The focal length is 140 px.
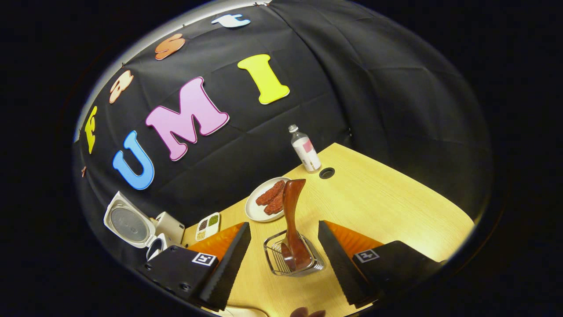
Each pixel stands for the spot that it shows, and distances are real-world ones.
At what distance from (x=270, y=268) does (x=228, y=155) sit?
1.795ft

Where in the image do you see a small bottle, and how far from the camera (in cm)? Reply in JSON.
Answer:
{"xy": [304, 149], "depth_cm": 44.8}

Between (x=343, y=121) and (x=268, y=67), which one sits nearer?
(x=268, y=67)

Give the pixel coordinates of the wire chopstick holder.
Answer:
(275, 259)

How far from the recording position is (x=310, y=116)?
27.69 inches

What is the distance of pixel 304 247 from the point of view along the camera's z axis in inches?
7.40

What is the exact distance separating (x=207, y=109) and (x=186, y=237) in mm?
724

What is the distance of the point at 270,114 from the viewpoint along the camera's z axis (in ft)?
2.074

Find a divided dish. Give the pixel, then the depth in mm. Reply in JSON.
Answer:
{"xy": [207, 223], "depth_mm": 514}

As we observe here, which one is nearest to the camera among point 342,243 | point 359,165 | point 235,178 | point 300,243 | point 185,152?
point 342,243

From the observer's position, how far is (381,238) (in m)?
0.193

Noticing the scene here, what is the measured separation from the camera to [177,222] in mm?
543

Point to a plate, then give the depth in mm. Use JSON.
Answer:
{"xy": [254, 212], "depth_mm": 458}

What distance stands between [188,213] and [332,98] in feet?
3.706

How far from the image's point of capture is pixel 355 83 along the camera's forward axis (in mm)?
567

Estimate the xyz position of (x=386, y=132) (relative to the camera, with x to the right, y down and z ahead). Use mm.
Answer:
(573, -184, 607)

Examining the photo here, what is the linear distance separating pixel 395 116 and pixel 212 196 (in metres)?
1.061

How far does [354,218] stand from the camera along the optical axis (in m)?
0.277

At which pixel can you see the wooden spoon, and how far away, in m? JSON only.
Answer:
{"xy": [290, 211], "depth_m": 0.195}

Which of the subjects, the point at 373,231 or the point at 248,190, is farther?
the point at 248,190

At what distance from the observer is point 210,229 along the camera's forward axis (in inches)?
18.32

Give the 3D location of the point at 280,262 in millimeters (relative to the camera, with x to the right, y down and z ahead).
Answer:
(-5, 263, 249)
